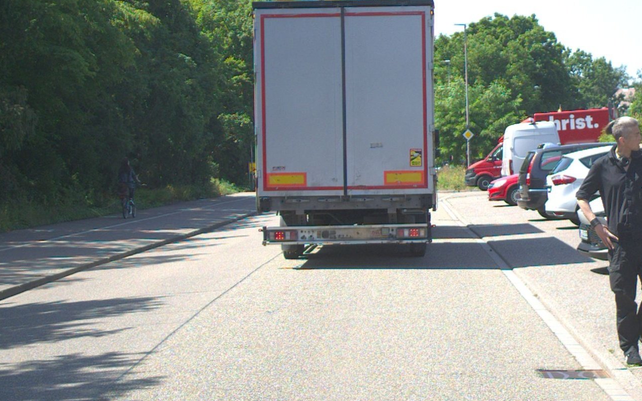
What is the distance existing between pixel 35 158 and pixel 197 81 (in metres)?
19.9

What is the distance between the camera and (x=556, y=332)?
15.6 metres

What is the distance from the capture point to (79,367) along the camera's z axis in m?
13.4

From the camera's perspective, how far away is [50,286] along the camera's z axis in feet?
79.4

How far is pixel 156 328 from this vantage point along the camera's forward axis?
1630 centimetres

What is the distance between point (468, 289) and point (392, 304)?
8.03ft

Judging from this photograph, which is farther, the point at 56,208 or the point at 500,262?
the point at 56,208

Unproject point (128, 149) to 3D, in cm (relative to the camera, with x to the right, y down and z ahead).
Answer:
(-698, -183, 6258)

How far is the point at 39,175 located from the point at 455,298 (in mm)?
31916

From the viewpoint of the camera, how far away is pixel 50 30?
41.6 m

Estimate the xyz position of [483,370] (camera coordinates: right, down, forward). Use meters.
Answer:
(1.21, 1.26, 12.74)

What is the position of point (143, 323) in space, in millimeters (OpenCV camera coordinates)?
(-1741, 1199, 16947)

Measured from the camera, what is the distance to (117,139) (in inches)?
2412

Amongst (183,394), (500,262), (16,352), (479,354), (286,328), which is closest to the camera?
(183,394)

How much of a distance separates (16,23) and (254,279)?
67.2 ft

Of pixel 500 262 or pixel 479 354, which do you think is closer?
pixel 479 354

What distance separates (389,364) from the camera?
13114 millimetres

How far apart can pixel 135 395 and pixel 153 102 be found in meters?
58.2

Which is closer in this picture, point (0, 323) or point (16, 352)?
point (16, 352)

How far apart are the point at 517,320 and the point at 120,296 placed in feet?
19.5

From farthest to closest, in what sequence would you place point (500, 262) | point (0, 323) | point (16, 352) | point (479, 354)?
point (500, 262) → point (0, 323) → point (16, 352) → point (479, 354)

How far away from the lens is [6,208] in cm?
4246

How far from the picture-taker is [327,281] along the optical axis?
2177cm
